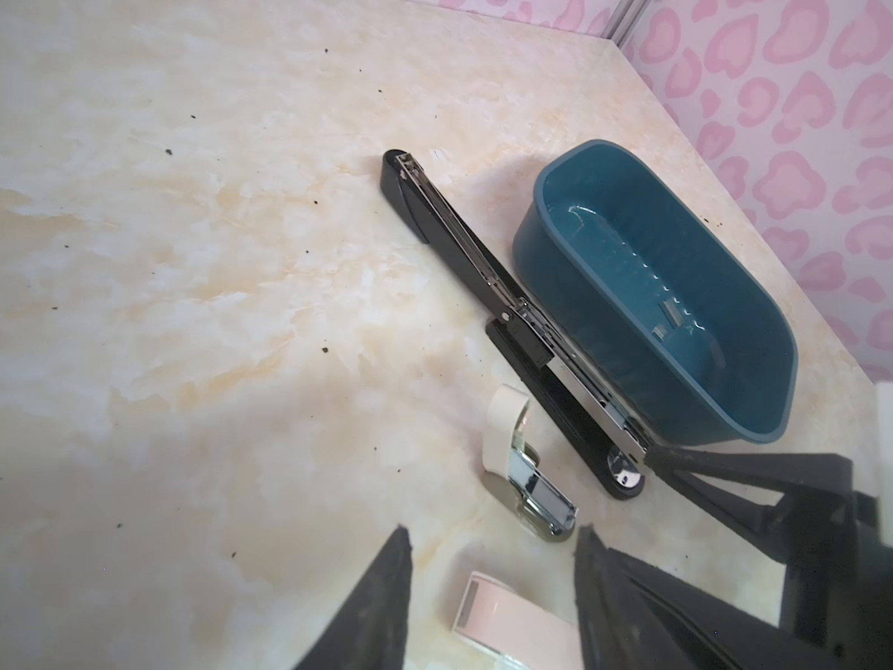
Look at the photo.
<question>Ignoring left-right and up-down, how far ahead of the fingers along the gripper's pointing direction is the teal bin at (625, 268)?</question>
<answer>29.4 cm</answer>
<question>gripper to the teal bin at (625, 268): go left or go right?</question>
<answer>Right</answer>
